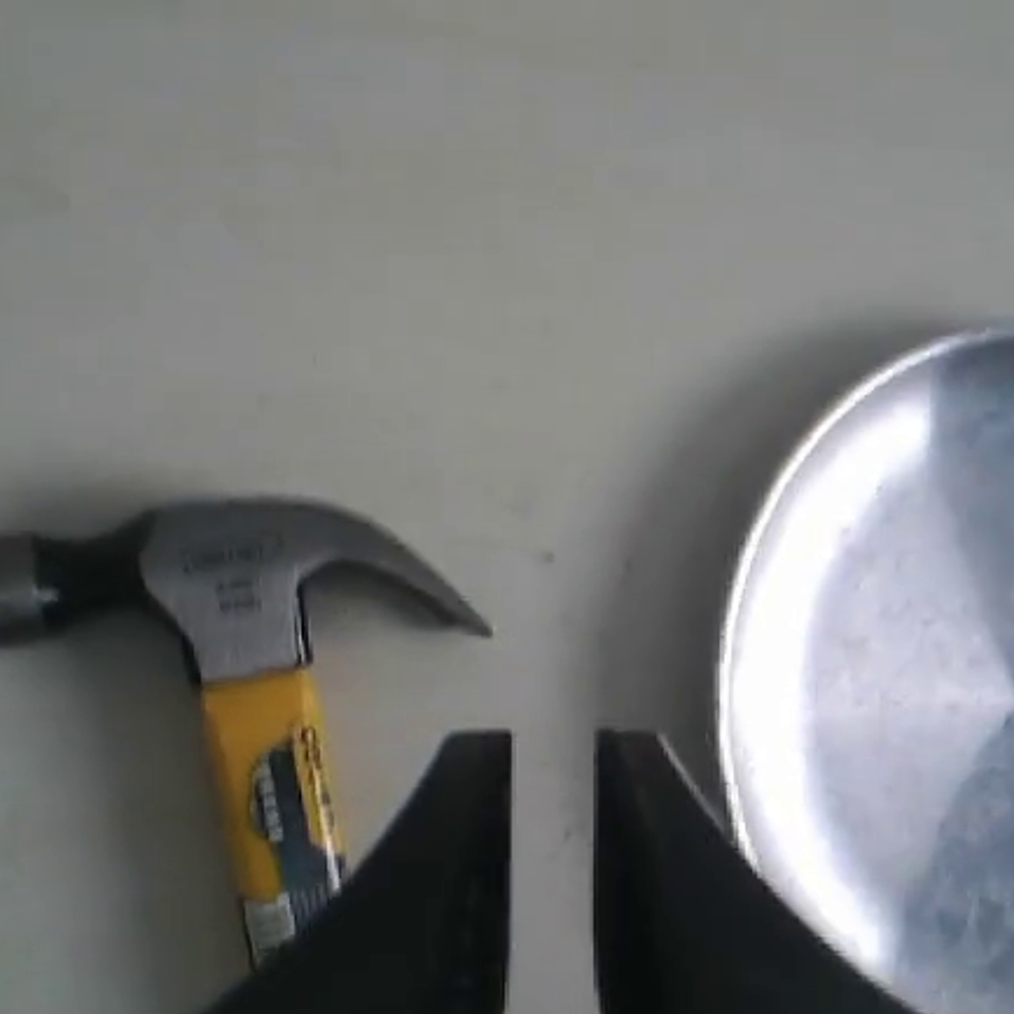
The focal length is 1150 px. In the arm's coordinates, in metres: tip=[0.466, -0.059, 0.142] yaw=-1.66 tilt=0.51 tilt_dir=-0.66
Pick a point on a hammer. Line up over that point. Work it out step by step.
Hammer: at (220, 571)
Spot straight below the gripper: (360, 684)
Error right in the picture ≈ -0.033 m
Error up in the picture ≈ 0.026 m
Picture right, in the arm's axes = (cos(yaw), sin(yaw)) = (cos(-1.66), sin(-1.66)) = (-0.089, -0.996)
Picture up, in the arm's axes = (-sin(yaw), cos(yaw)) = (0.996, -0.089)
Move = error right × picture right + error up × picture up = -0.033 × (-0.089, -0.996) + 0.026 × (0.996, -0.089) = (0.029, 0.031) m
New position = tip + move = (0.466, -0.059) + (0.029, 0.031) = (0.495, -0.028) m
Length of the move = √(0.029² + 0.031²) = 0.042 m
Lined up before the move (within 0.02 m)? 0.042 ≥ 0.02, so no
